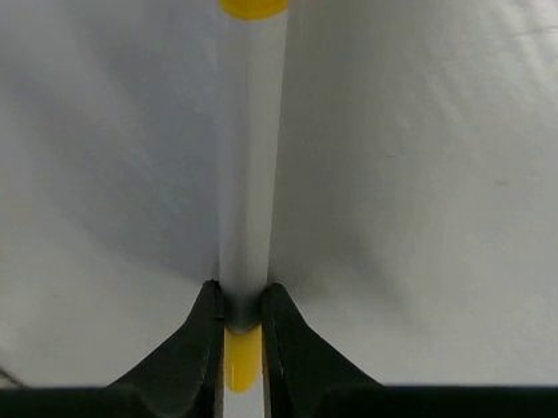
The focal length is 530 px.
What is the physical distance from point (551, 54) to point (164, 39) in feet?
0.247

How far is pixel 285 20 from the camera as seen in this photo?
9.9 cm

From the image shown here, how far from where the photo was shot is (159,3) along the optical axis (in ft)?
0.346

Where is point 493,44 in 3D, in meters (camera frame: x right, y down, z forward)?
(0.040, -0.030, 0.099)

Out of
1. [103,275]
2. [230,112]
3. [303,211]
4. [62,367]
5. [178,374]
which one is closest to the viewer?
[178,374]

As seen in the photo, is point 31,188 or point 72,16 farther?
point 31,188

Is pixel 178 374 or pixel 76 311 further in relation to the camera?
pixel 76 311

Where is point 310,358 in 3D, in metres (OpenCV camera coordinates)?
(0.005, 0.026, 0.090)

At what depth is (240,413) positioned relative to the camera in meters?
0.192

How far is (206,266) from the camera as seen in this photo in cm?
14.9

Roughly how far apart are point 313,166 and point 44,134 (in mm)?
69

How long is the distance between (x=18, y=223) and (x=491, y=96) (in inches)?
5.21

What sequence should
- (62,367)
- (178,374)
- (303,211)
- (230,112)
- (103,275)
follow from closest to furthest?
1. (178,374)
2. (230,112)
3. (303,211)
4. (103,275)
5. (62,367)

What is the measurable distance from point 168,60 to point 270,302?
60mm

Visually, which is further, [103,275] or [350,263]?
[103,275]

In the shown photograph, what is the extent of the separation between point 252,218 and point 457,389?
9.3 cm

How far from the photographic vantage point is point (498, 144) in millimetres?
110

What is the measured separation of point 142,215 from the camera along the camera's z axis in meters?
0.142

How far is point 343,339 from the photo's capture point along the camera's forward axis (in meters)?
0.156

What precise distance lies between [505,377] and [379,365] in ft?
0.116

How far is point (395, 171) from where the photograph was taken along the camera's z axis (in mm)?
118

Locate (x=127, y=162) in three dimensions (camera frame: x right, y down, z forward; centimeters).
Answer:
(-3.8, -1.2, 13.2)

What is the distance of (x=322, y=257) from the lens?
5.43 inches
